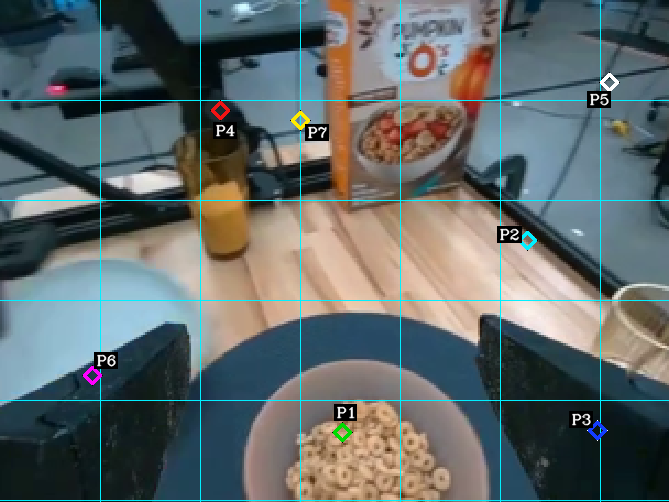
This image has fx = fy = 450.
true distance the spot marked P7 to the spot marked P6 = 2868 mm
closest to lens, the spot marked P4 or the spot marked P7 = The spot marked P4
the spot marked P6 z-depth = 71 mm
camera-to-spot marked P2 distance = 638 mm
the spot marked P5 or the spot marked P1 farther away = The spot marked P5
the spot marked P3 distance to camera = 75 mm
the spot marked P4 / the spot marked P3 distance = 588 mm
